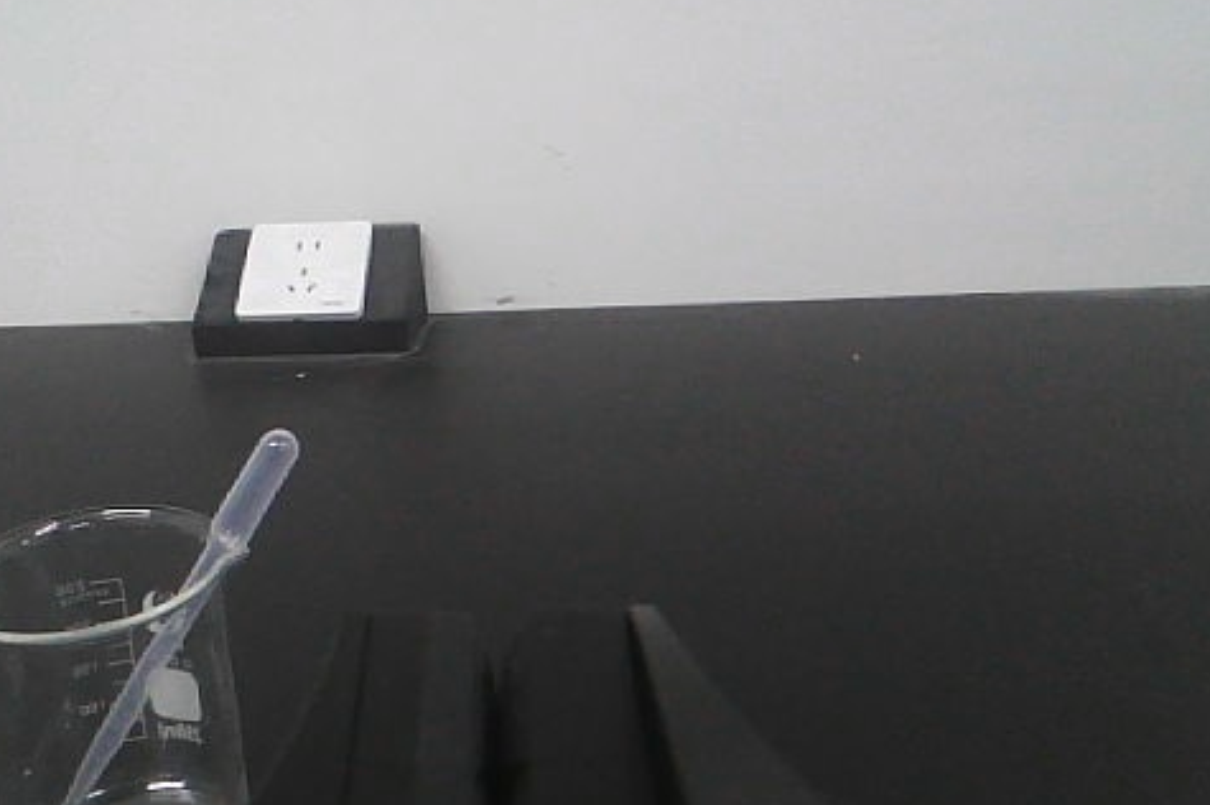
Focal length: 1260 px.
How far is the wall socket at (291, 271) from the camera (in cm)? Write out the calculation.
Actual size ≈ 8.5 cm
Edges: (243, 271), (368, 271)
Size in the image = 368 − 243 = 125 px
Distance = focal length × actual size ÷ size in the image = 1260 × 8.5 ÷ 125 = 85.7 cm
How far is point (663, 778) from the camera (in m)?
0.09
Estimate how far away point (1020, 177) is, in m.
0.84
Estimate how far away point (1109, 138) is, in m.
0.83
